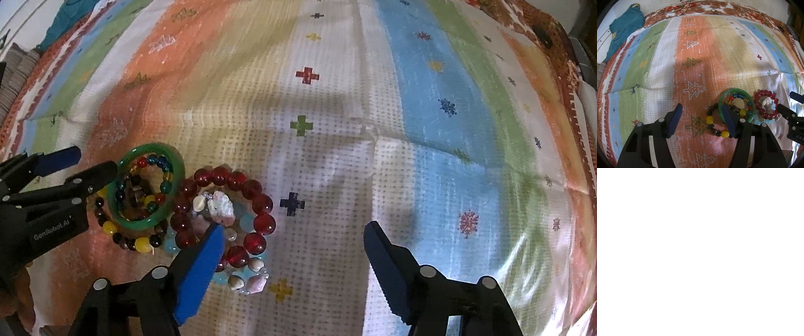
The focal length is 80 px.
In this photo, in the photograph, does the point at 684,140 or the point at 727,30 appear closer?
the point at 684,140

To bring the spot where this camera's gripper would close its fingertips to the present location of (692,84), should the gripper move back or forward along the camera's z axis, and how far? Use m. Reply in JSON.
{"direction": "forward", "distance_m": 0.020}

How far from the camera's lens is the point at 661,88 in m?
0.145

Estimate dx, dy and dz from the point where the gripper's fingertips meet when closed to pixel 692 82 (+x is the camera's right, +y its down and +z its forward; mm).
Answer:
(-18, -40, 22)

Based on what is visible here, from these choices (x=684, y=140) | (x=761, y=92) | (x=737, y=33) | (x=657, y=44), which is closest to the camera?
(x=684, y=140)

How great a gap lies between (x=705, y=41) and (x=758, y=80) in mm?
171

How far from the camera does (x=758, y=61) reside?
16.8 centimetres

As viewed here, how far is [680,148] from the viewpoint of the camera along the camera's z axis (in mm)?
99

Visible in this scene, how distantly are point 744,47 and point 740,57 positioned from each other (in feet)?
0.168

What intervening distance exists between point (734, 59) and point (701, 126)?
0.159 meters

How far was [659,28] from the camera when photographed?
26.0 centimetres

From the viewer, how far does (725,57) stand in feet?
0.571

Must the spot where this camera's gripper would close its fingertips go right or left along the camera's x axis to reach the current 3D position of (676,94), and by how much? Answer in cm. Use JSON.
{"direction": "left", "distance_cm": 4.8}

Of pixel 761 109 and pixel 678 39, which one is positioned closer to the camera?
pixel 761 109

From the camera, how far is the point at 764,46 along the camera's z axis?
0.202 meters

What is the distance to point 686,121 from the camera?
0.122 m

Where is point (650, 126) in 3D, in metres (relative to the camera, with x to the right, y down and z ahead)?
(-0.052, 0.042, 0.061)

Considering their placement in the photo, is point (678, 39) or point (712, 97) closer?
point (712, 97)

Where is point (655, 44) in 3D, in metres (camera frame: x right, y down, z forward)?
(-0.155, -0.135, 0.206)

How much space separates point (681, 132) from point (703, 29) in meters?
0.302

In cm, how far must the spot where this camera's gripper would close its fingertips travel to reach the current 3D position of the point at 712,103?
2.0

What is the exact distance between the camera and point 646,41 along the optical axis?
0.733 ft

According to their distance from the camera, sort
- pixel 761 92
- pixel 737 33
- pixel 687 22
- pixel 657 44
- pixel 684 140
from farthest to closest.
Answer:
pixel 687 22, pixel 737 33, pixel 657 44, pixel 761 92, pixel 684 140

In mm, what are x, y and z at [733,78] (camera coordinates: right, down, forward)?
(65, -13, 152)

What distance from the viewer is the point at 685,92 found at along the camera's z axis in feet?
0.473

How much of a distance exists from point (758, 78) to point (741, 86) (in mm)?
56

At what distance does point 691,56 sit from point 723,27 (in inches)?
7.62
